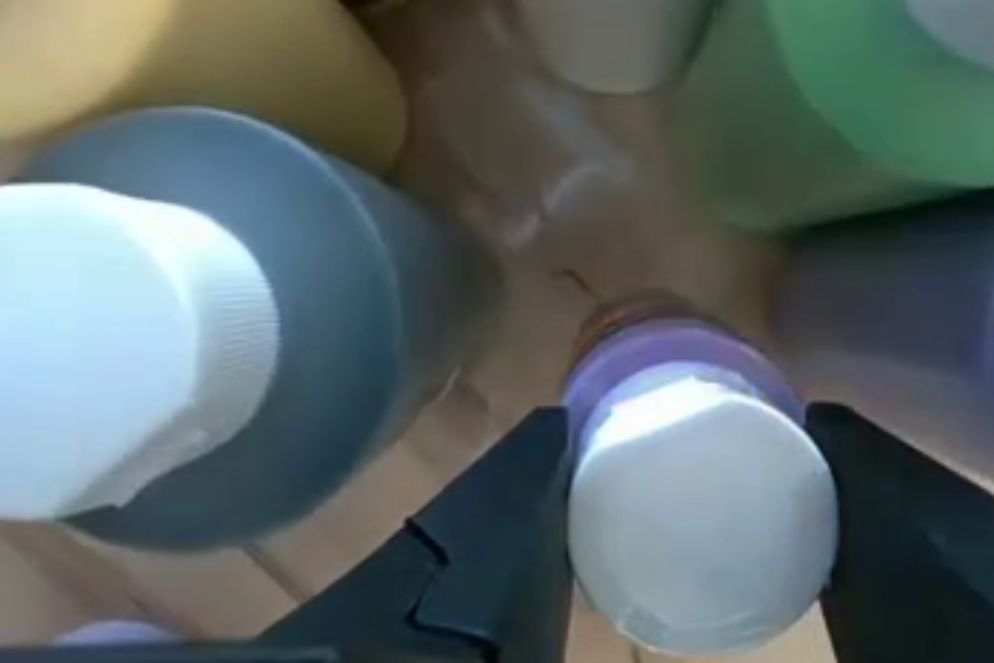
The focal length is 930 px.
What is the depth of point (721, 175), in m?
0.19
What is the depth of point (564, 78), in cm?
23.2
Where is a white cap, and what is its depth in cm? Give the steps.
Location: (69, 307)
Opposite edges: (68, 187), (68, 515)
Span in the image = 515 - 187 = 328 px
Physical span ≈ 2.7 cm
Depth = focal length × physical span / span in the image = 930 × 2.7 / 328 = 7.7 cm
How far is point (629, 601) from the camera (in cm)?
9.2
